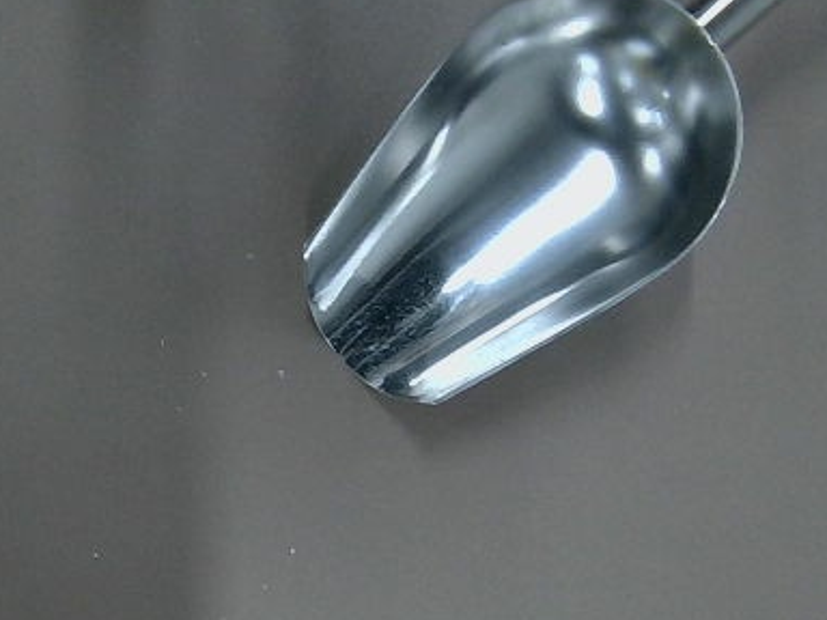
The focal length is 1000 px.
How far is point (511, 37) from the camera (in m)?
0.318
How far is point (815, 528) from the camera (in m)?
0.348
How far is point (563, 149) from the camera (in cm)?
32.5
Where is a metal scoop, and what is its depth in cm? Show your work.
Pixel: (535, 190)
Edges: (474, 31), (691, 247)
Span in pixels = sqrt((691 - 474)**2 + (247 - 31)**2) = 306 px
Actual span ~ 9.7 cm
Depth = focal length * actual span / span in pixels = 1000 * 9.7 / 306 = 31.7 cm
